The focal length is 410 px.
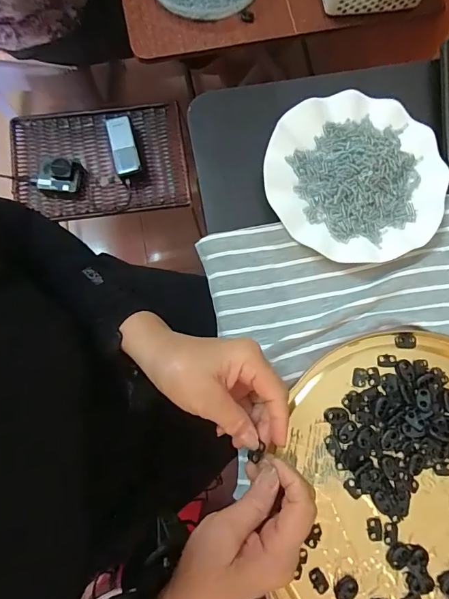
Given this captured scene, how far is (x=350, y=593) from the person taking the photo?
35.7cm

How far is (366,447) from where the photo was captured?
379mm

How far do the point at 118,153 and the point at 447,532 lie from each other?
0.832m

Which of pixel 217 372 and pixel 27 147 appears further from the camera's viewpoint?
pixel 27 147

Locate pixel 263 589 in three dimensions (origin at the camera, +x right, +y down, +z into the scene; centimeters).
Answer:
(2.7, 19.3, 28.3)

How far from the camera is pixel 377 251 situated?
39.9 cm

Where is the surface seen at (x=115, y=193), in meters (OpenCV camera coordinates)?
(-0.233, -0.234, 0.897)

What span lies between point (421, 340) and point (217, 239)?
227 mm

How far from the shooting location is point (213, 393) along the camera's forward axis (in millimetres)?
314

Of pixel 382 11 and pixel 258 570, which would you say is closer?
pixel 258 570

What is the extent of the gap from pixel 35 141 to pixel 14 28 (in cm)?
21.8

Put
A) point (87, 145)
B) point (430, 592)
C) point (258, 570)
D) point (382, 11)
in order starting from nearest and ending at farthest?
point (258, 570) → point (430, 592) → point (382, 11) → point (87, 145)

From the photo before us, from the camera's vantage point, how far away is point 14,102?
108.1cm

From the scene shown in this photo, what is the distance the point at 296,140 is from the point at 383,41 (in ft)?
1.685

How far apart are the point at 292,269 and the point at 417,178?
165 millimetres

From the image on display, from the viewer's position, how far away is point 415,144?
42.0cm

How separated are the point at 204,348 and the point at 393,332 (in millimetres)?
198

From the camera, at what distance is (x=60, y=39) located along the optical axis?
873 mm

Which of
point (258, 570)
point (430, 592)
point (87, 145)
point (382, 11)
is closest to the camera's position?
point (258, 570)

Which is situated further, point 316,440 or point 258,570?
point 316,440

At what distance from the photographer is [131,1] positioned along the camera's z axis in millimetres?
685

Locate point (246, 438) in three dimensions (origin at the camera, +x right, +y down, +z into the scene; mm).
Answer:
(18, 108, 331)

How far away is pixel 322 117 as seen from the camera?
423 millimetres
